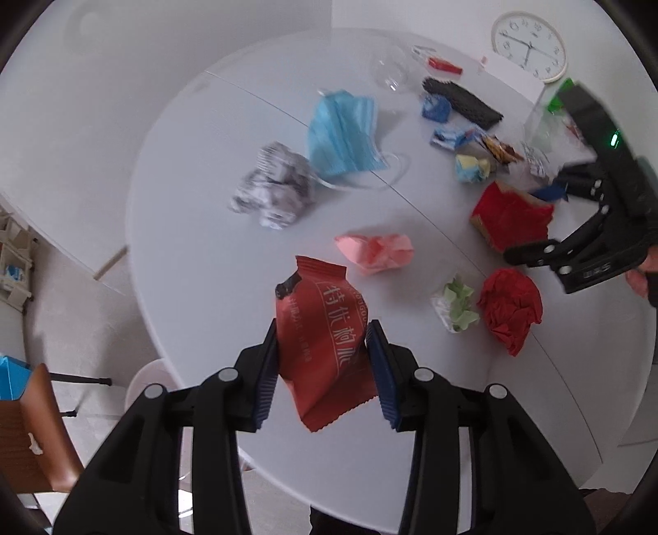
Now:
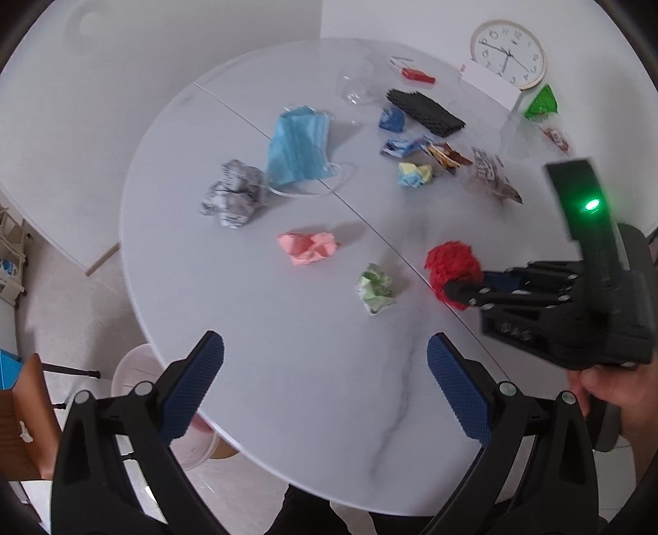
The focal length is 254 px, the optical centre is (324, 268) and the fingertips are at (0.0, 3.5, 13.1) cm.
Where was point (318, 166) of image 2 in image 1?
[369, 156]
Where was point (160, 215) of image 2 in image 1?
[180, 213]
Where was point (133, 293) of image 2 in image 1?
[144, 299]
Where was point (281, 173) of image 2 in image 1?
[330, 162]
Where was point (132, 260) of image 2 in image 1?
[144, 263]
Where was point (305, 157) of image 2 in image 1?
[354, 144]
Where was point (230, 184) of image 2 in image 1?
[272, 173]
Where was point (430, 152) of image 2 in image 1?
[485, 145]
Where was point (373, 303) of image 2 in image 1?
[462, 319]
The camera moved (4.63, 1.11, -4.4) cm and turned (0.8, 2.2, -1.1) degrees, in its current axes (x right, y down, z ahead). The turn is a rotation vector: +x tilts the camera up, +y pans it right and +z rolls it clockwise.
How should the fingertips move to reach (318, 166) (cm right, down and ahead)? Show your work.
Same point in image 1: (369, 156)
Lens distortion: too large to triangulate
Depth by eye ≈ 28.8 cm
Right of the camera ≈ -0.6 cm
Down from the camera ≈ -12.2 cm
Offset = (right, down, depth) − fingertips = (-0.6, -12.2, 28.8) − (0.0, 3.5, 13.1) = (-0.6, -15.7, 15.7) cm
Between the fingers? no
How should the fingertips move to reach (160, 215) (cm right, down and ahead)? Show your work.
Same point in image 1: (180, 213)
Lens distortion: too large to triangulate
Depth by eye ≈ 25.5 cm
Right of the camera ≈ -19.7 cm
Down from the camera ≈ -6.3 cm
Offset = (right, down, depth) − fingertips = (-19.7, -6.3, 25.5) − (0.0, 3.5, 13.1) = (-19.7, -9.8, 12.4) cm
Between the fingers? no
